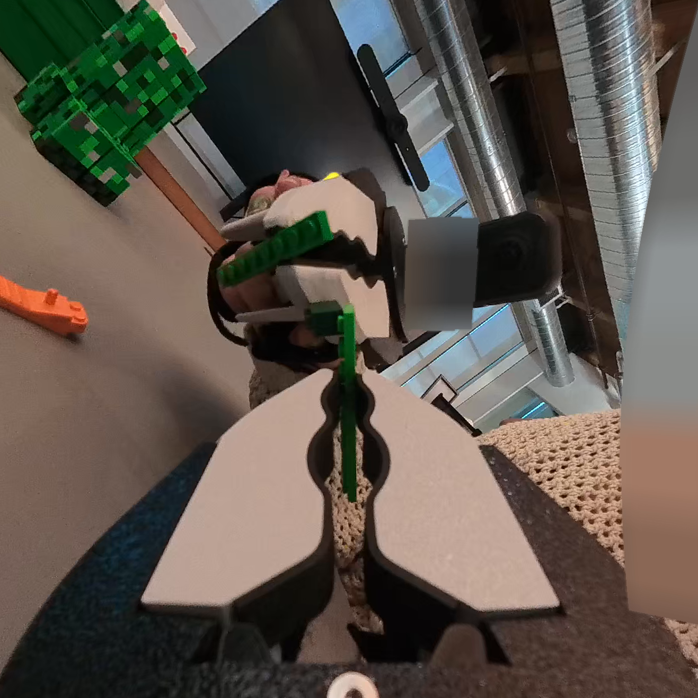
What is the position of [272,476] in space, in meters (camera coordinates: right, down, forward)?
(-0.016, 0.027, 0.083)

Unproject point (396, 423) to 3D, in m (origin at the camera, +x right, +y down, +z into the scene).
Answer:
(0.011, 0.019, 0.101)

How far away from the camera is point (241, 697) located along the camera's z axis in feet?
0.145

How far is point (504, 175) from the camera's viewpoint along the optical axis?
3.992 meters

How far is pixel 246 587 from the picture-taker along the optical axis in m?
0.061

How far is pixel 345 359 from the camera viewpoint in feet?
0.417

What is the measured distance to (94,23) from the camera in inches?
19.50

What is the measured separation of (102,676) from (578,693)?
0.199 feet

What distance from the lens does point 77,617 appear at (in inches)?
2.22

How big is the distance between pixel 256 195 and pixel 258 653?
19.9cm

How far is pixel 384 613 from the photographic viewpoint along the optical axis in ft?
0.227

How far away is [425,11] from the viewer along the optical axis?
3447 mm

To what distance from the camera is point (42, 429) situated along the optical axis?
5.93 inches

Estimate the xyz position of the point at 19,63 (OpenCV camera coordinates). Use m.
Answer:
(-0.352, -0.295, 0.502)

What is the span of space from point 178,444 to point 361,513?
0.545ft

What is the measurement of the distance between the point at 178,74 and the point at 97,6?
0.549 ft
